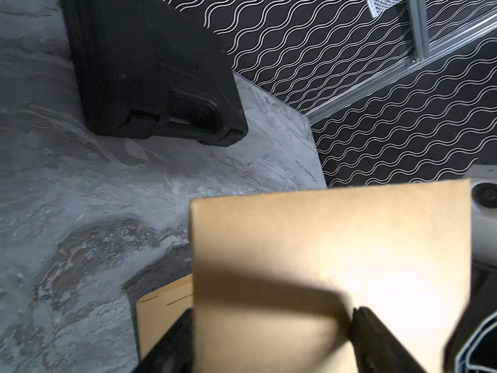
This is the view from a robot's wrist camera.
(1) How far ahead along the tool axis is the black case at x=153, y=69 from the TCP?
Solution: Approx. 26.2 centimeters.
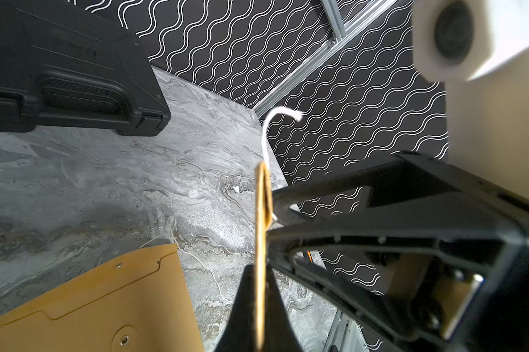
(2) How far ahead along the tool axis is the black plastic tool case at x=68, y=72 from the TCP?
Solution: Approx. 19.0 centimeters.
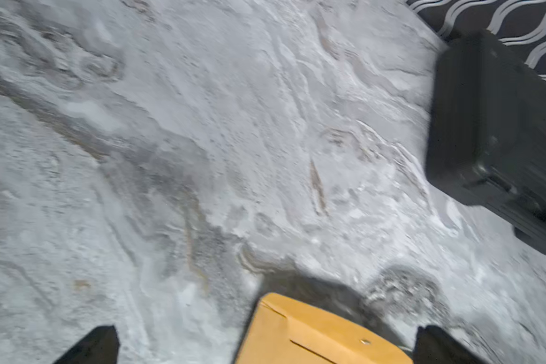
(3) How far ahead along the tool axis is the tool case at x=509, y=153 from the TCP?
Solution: Approx. 23.2 centimeters.
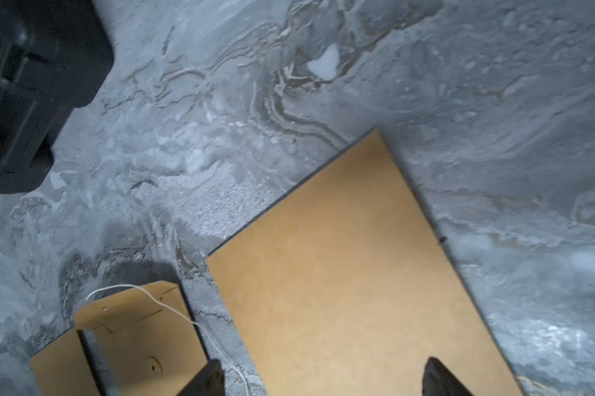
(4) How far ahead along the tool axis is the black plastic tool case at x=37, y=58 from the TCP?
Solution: Approx. 18.1 centimeters.
